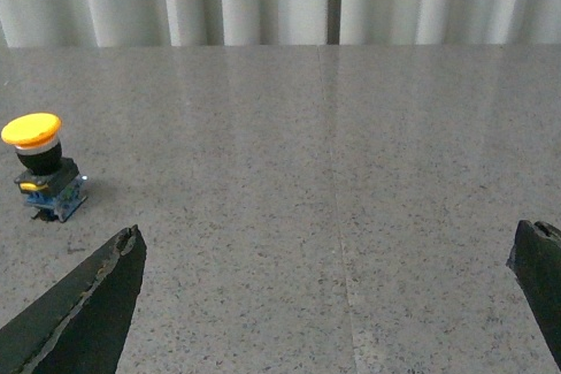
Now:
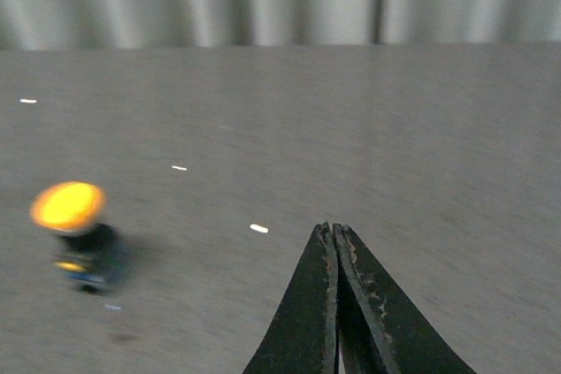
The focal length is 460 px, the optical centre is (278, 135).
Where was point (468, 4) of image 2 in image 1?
[414, 9]
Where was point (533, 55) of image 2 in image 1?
[473, 54]
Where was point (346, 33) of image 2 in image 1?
[305, 36]
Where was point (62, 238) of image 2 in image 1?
[21, 160]
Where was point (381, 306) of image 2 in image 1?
on the gripper
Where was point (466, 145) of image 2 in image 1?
[402, 115]
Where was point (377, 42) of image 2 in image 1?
[333, 43]
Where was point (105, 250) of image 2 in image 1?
[63, 175]
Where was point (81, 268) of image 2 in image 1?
[39, 188]
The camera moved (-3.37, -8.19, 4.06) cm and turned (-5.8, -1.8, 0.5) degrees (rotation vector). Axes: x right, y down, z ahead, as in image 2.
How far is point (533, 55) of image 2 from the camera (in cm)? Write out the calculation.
Match in image 1: (473, 54)
Lens distortion: small
With the camera's turn undone = (473, 54) rotated by (5.8, 1.8, -0.5) degrees = (494, 2)
Disparity in y = 2 − 55 = -53 px
Pixels from centre = 2 − 135 = -133 px
Depth = (focal length × move down − pixels from centre × move ahead) ÷ disparity = (460 × (-8.19) − (-133) × 4.06) ÷ (-53) = (-3767.4 − (-539.98)) ÷ (-53) = -3227.42 ÷ (-53) = 60.9 cm
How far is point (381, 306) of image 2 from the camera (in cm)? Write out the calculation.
Match in image 1: it moves with the camera, so can't triangulate
Depth ≈ 7.2 cm
